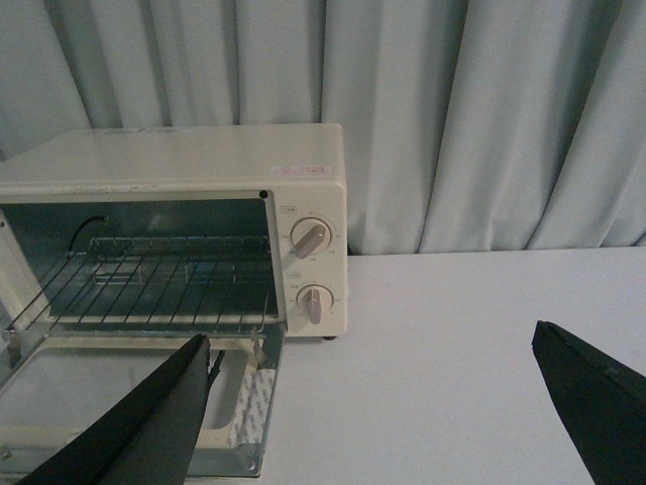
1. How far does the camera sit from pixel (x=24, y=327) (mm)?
424 mm.
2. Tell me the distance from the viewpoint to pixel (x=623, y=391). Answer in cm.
7.2 cm.
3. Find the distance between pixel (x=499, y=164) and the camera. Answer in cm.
51.4 cm.
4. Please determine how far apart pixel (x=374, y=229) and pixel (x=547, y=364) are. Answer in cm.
48.9 cm.
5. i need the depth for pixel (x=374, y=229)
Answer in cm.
58.0 cm.
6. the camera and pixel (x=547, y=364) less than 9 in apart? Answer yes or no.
Yes.
